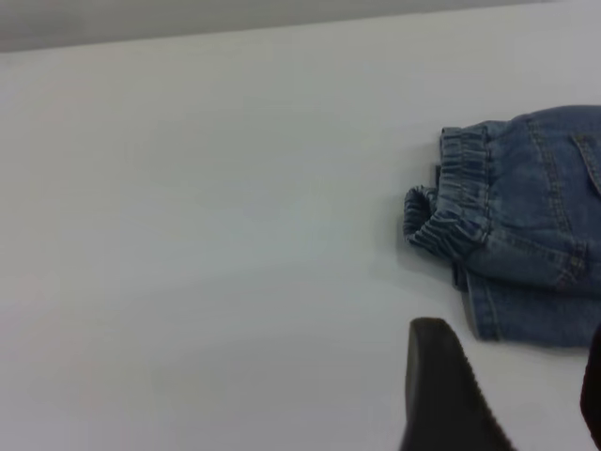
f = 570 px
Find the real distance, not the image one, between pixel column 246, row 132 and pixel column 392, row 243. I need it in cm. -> About 19.4 cm.
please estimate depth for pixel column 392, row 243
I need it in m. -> About 0.514 m.
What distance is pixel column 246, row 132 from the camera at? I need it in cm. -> About 59.1 cm.
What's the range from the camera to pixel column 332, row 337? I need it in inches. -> About 18.1 in.
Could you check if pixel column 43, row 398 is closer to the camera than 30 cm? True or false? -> False.
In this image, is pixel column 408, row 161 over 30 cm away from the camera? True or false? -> True.
